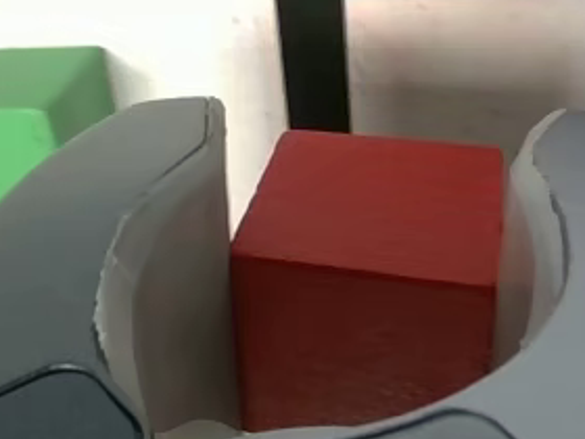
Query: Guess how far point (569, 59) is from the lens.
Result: Roughly 209 millimeters.
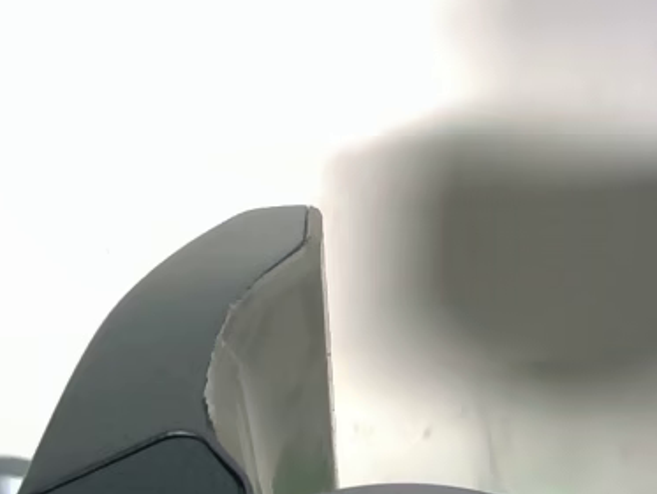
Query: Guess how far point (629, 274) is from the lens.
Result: Roughly 219 millimeters.
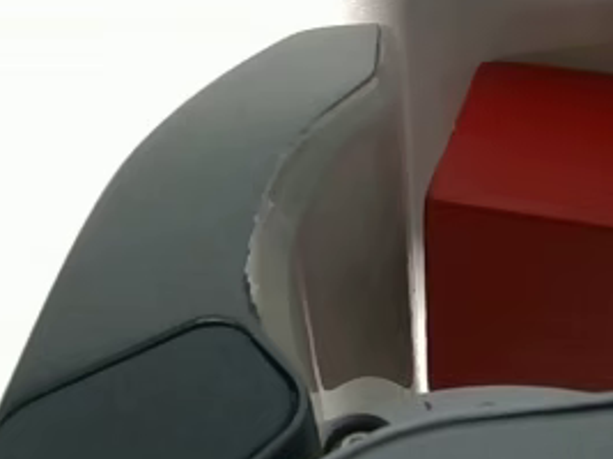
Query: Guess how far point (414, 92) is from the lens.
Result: Roughly 161 millimeters.
